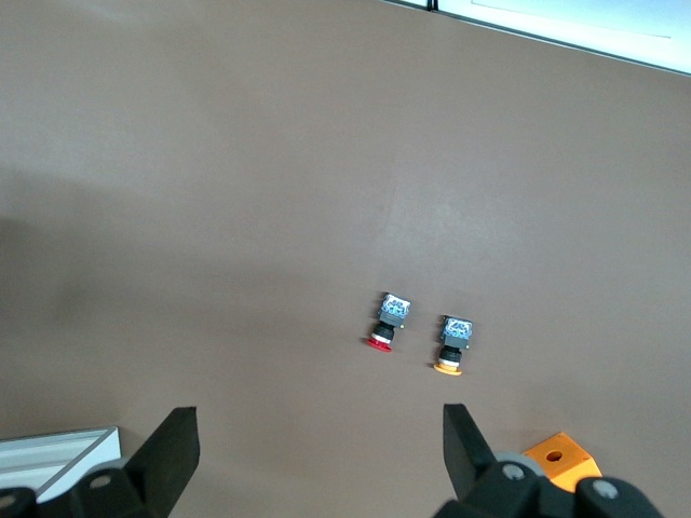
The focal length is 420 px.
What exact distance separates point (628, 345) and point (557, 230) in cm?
20.2

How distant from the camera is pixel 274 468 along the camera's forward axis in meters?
0.608

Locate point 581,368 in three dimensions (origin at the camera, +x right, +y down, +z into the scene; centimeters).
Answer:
(34.2, 15.8, 60.8)

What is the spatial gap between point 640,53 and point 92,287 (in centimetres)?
84.1

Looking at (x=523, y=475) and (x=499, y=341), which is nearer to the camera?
(x=523, y=475)

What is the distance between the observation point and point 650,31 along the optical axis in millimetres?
570

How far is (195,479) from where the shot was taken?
607 mm

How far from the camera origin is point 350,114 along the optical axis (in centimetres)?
58.3

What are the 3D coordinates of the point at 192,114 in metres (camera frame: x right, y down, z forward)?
(-0.217, -0.203, 0.579)

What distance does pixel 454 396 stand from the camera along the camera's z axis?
607 millimetres

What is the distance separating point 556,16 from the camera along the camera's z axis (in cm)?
56.8

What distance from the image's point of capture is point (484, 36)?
1.899ft

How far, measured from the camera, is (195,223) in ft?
1.928

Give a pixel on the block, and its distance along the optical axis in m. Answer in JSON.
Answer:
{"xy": [556, 459], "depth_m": 0.572}

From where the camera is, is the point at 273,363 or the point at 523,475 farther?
the point at 273,363

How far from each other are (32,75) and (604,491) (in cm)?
75.2

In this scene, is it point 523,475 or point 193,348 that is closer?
point 523,475

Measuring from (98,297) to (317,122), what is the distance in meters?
0.397
